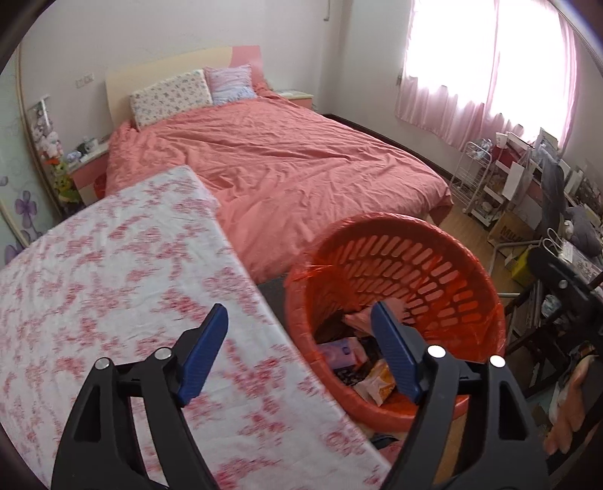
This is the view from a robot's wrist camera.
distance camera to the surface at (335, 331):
43 centimetres.
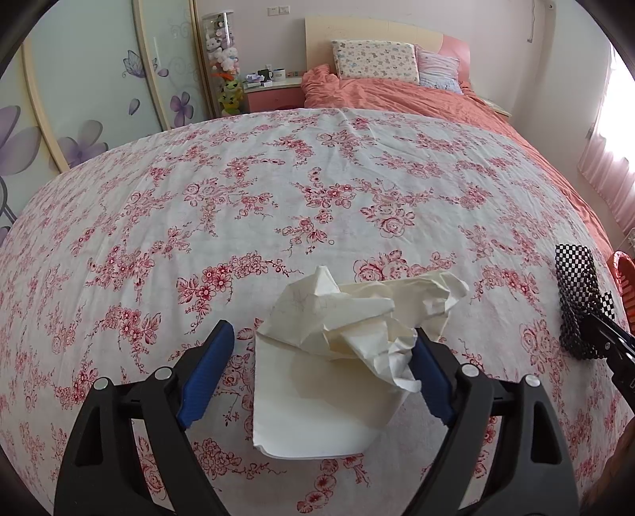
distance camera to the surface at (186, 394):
6 centimetres.
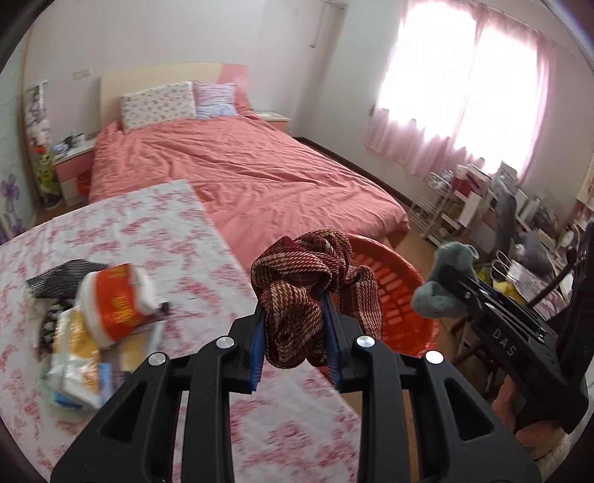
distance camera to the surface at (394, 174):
236 centimetres.
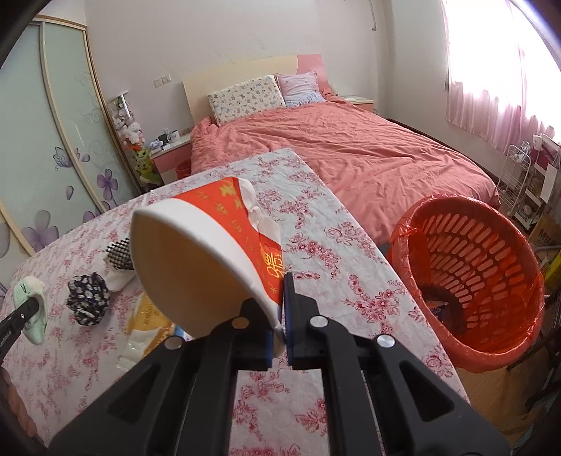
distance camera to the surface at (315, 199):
30 centimetres.
